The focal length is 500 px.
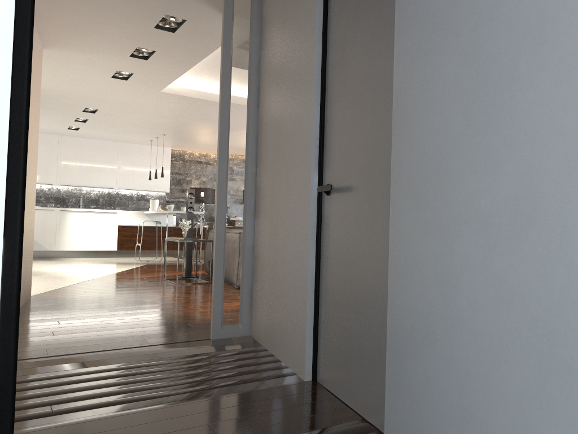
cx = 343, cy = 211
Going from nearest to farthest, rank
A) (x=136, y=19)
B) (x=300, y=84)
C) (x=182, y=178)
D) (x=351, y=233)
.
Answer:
(x=351, y=233) → (x=300, y=84) → (x=136, y=19) → (x=182, y=178)

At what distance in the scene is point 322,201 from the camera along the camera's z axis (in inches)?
99.6

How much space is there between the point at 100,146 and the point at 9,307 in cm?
1091

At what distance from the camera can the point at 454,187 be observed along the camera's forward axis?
1.18 meters

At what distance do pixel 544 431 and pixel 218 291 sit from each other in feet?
9.02

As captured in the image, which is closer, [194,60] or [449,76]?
[449,76]

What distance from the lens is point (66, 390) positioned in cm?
227

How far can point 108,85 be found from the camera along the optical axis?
6.32 m

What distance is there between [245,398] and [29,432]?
82cm

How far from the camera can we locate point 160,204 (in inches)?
460

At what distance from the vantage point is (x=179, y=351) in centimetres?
300

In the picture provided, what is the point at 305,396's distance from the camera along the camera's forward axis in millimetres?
2281

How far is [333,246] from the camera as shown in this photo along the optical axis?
93.8 inches

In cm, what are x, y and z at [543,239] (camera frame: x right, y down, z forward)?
(37, 5, 93)

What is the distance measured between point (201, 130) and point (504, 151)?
349 inches

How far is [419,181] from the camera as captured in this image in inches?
51.5

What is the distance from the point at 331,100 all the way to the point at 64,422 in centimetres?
179

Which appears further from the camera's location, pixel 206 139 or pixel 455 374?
pixel 206 139

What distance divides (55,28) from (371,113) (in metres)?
3.85

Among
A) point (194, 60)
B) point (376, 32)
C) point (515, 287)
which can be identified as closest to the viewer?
point (515, 287)

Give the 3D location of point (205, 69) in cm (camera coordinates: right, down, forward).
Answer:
(-171, -177, 616)

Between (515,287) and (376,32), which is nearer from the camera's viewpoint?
(515,287)

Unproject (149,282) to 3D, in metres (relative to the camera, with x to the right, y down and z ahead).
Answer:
(-2.51, 0.91, 6.41)
